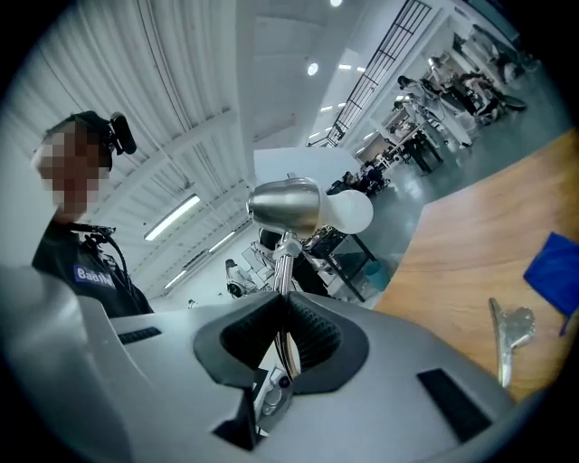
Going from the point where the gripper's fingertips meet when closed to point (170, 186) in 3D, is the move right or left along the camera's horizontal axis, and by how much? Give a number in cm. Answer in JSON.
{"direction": "left", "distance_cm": 188.6}

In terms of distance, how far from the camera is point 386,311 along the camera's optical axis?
1.156 ft

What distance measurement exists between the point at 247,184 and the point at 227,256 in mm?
2780

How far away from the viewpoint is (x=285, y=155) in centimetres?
352.7

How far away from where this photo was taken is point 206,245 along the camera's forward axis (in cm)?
427.0

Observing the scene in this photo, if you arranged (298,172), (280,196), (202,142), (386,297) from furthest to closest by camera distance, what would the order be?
(298,172) → (202,142) → (386,297) → (280,196)

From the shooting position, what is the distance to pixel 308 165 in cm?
366.9

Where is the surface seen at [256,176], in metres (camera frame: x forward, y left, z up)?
(3.113, 0.765, 1.268)

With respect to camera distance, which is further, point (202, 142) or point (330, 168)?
point (330, 168)

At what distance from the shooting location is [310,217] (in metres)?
0.119

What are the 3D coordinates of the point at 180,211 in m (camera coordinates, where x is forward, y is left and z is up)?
(1.896, 1.768, 0.304)

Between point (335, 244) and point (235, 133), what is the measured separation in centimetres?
210.0

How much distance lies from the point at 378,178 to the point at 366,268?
3.097m

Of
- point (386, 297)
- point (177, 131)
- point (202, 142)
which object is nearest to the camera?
point (386, 297)

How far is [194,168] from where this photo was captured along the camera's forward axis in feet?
6.130

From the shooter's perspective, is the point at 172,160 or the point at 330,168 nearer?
the point at 172,160

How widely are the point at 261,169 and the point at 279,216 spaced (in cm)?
347.6

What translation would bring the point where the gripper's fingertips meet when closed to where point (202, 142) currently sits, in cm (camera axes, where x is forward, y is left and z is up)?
(147.2, 123.0, 130.8)

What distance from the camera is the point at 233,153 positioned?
2244 millimetres

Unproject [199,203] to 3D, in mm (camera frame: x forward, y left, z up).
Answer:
(2704, 1974, 593)

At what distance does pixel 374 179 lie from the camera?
3.430m

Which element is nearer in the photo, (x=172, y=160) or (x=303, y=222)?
(x=303, y=222)

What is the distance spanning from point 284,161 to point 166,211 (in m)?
2.994

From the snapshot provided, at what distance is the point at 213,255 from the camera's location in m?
4.580

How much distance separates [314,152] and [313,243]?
3.526 m

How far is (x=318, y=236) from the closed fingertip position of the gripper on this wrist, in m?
1.461

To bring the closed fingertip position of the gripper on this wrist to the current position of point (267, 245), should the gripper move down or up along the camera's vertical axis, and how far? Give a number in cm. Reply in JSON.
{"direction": "down", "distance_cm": 13.9}
